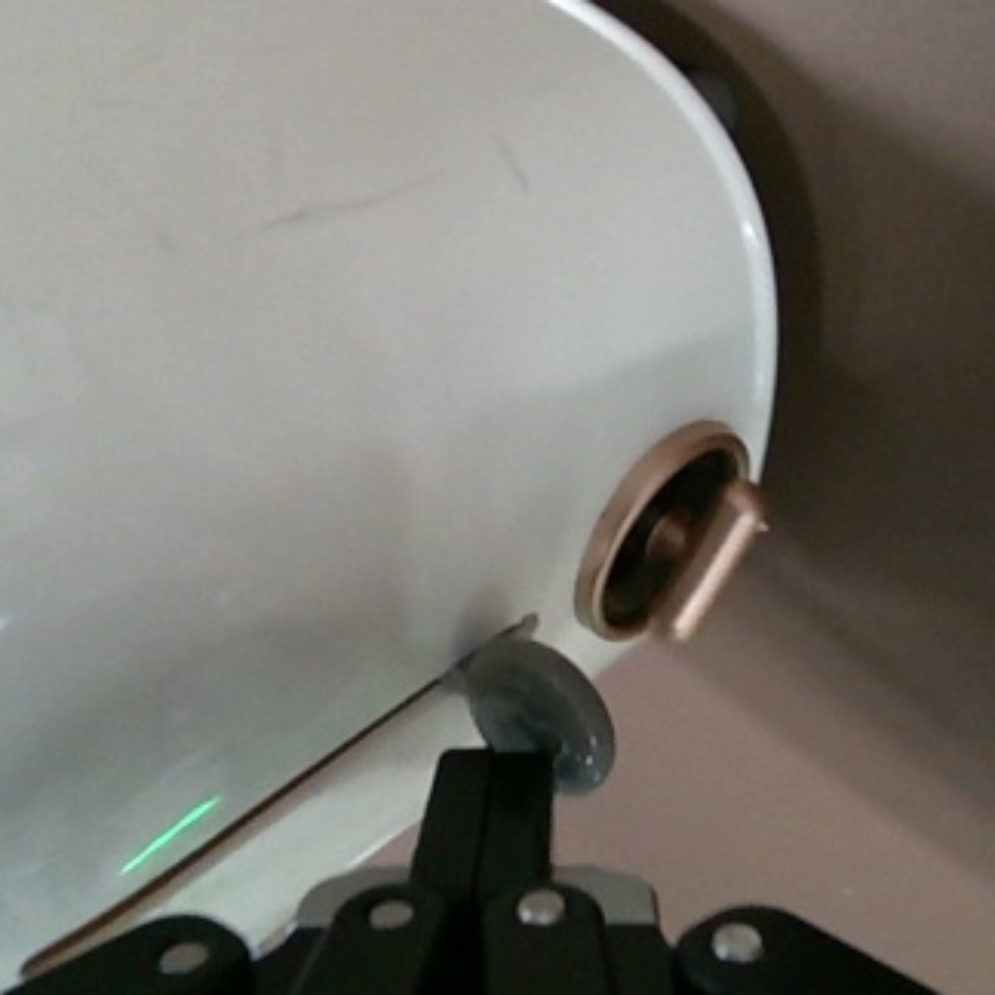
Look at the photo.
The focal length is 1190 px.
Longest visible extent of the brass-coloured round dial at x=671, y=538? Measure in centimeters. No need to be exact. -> 4 cm.
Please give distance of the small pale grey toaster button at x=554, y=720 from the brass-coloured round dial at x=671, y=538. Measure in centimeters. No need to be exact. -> 5 cm.
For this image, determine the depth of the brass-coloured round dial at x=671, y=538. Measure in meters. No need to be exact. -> 0.19 m.
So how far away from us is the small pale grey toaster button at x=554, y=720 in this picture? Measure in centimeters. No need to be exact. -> 15 cm.
